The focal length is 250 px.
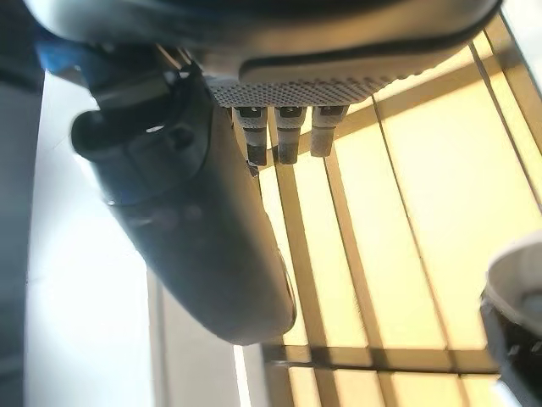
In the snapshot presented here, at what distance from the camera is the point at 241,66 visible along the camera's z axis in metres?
0.052

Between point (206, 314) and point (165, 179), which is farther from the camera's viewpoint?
point (206, 314)

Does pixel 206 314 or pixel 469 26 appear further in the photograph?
pixel 206 314

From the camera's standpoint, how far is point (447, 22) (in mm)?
43

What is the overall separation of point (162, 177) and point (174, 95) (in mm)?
15

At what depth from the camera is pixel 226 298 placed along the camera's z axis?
0.075m

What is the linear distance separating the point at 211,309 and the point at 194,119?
0.055 meters

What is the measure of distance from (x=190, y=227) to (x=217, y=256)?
11mm

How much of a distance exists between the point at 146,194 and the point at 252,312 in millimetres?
51

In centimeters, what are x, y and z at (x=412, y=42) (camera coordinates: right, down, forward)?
(2.5, -3.0, 4.6)

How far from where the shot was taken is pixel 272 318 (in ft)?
0.288

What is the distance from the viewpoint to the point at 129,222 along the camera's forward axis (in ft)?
0.180

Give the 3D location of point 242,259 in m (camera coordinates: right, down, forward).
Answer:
(-0.007, 0.013, 0.069)

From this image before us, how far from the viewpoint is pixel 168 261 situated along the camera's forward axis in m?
0.062

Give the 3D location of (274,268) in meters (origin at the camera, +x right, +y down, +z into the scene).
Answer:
(0.001, 0.018, 0.080)

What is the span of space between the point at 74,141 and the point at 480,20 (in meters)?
0.075

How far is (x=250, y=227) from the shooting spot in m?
0.066

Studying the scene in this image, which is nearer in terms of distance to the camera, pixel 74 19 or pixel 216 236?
pixel 74 19

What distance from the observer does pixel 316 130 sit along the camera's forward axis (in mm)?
142

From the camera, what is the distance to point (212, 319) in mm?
79
